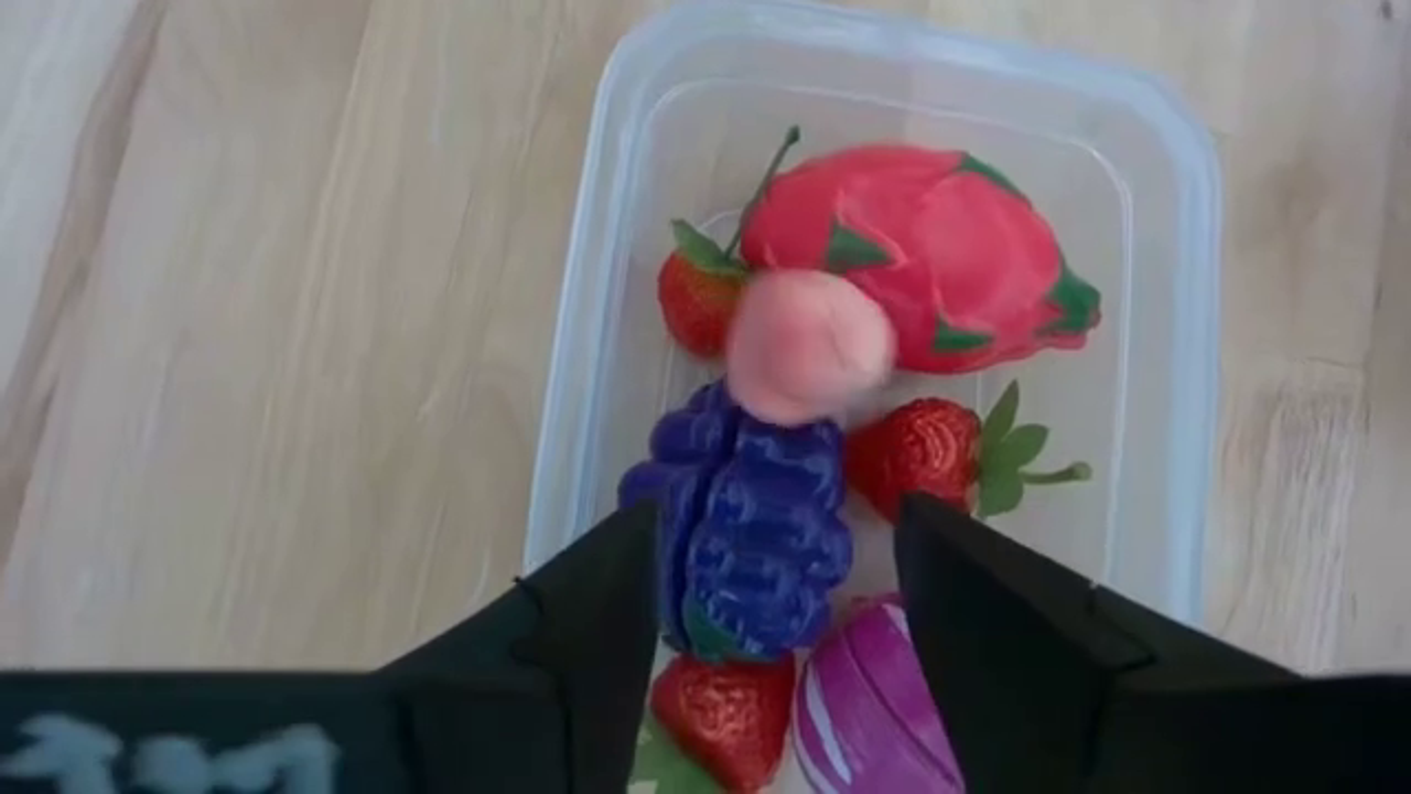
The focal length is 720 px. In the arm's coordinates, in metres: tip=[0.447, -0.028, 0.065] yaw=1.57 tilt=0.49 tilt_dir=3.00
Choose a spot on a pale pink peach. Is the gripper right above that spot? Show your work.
Pale pink peach: at (810, 349)
Going straight down, the gripper lands at: (755, 518)
Gap right in the image ~ 0.009 m
Gap up in the image ~ 0.030 m
Image right, in the arm's axes = (cos(yaw), sin(yaw)) = (cos(1.57), sin(1.57)) = (0.001, 1.000)
Image up, in the arm's axes = (-sin(yaw), cos(yaw)) = (-1.000, 0.001)
Move = gap right * image right + gap up * image up = 0.009 * (0.001, 1.000) + 0.030 * (-1.000, 0.001) = (-0.030, 0.009) m
Goal = tip + move = (0.447, -0.028) + (-0.030, 0.009) = (0.417, -0.019) m
Length of the move = sqrt((-0.030)**2 + 0.009**2) = 0.031 m
Lined up (within 0.02 m)? 0.031 >= 0.02, so no
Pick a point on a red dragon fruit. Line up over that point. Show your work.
Red dragon fruit: at (949, 243)
Going straight down, the gripper lands at: (755, 518)
Gap right in the image ~ 0.037 m
Gap up in the image ~ 0.052 m
Image right, in the arm's axes = (cos(yaw), sin(yaw)) = (cos(1.57), sin(1.57)) = (0.001, 1.000)
Image up, in the arm's axes = (-sin(yaw), cos(yaw)) = (-1.000, 0.001)
Move = gap right * image right + gap up * image up = 0.037 * (0.001, 1.000) + 0.052 * (-1.000, 0.001) = (-0.052, 0.037) m
Goal = tip + move = (0.447, -0.028) + (-0.052, 0.037) = (0.395, 0.009) m
Length of the move = sqrt((-0.052)**2 + 0.037**2) = 0.064 m
Lined up before the move (within 0.02 m)? 0.064 >= 0.02, so no
